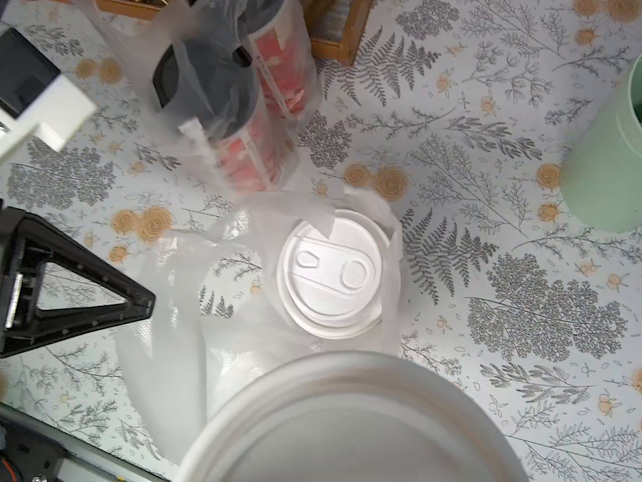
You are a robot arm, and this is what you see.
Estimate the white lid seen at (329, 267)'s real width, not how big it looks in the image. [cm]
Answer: 7.1cm
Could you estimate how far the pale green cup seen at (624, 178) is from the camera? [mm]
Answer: 372mm
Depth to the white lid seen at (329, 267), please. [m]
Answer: 0.306m
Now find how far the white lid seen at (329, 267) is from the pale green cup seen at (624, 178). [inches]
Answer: 10.5in
